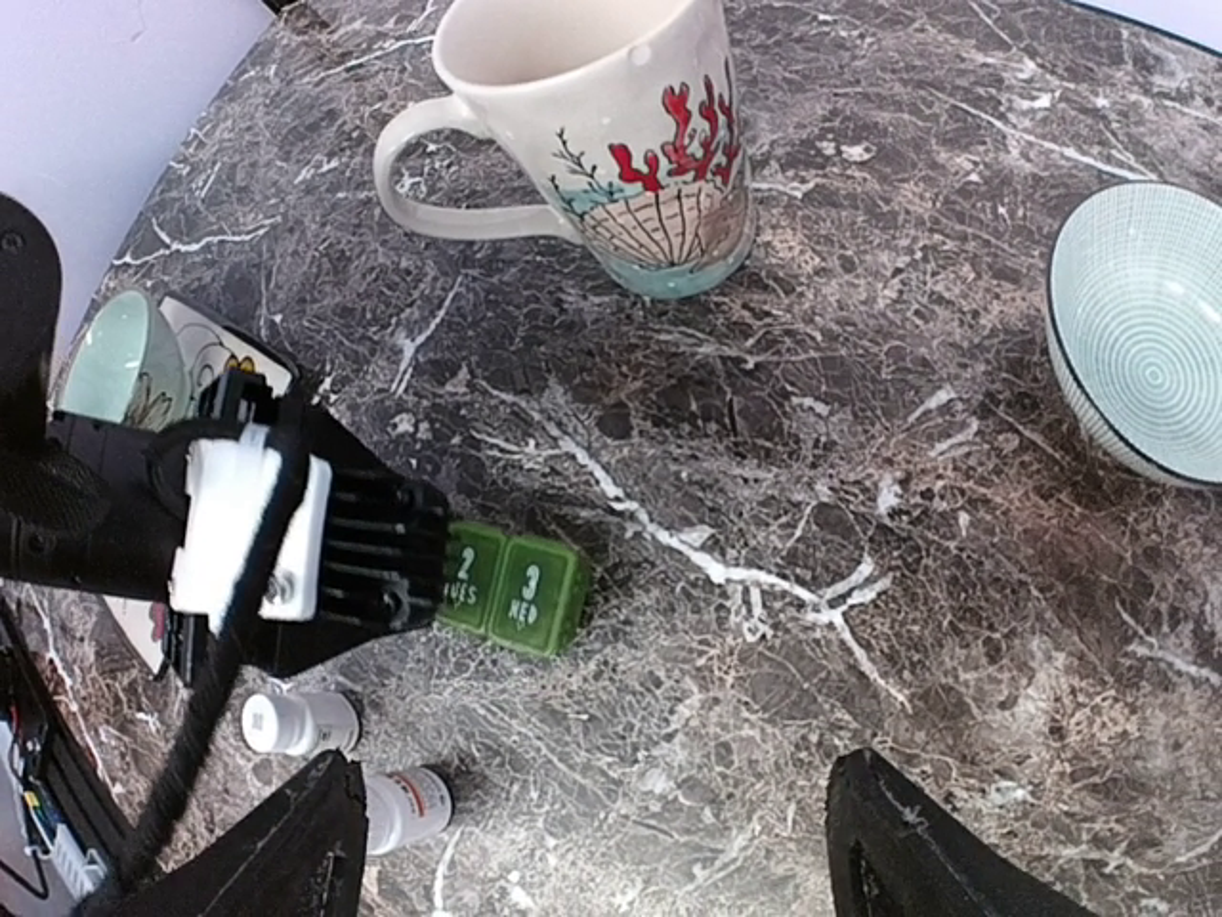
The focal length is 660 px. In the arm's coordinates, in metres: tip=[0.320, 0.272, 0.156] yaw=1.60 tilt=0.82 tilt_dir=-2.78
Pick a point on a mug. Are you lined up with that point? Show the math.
Mug: pixel (604, 96)
Going straight down, the gripper lands at: (731, 719)
Gap right in the picture ≈ -0.001 m
Gap up in the picture ≈ 0.164 m
Picture right, in the arm's axes = (cos(yaw), sin(yaw)) = (cos(1.60), sin(1.60)) = (-0.029, 1.000)
Picture up, in the arm's axes = (-sin(yaw), cos(yaw)) = (-1.000, -0.029)
Move = gap right * picture right + gap up * picture up = -0.001 * (-0.029, 1.000) + 0.164 * (-1.000, -0.029) = (-0.164, -0.006) m
Goal = tip + move = (0.320, 0.272) + (-0.164, -0.006) = (0.156, 0.266) m
Distance to move = sqrt((-0.164)^2 + (-0.006)^2) = 0.164 m
Lined up (within 0.02 m)? 0.164 >= 0.02, so no
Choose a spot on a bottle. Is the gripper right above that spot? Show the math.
Bottle: pixel (291, 725)
Going straight down, the gripper lands at: (731, 719)
Gap right in the picture ≈ -0.174 m
Gap up in the picture ≈ -0.009 m
Picture right, in the arm's axes = (cos(yaw), sin(yaw)) = (cos(1.60), sin(1.60)) = (-0.029, 1.000)
Picture up, in the arm's axes = (-sin(yaw), cos(yaw)) = (-1.000, -0.029)
Move = gap right * picture right + gap up * picture up = -0.174 * (-0.029, 1.000) + (-0.009) * (-1.000, -0.029) = (0.014, -0.174) m
Goal = tip + move = (0.320, 0.272) + (0.014, -0.174) = (0.334, 0.098) m
Distance to move = sqrt(0.014^2 + (-0.174)^2) = 0.175 m
Lined up (within 0.02 m)? 0.175 >= 0.02, so no
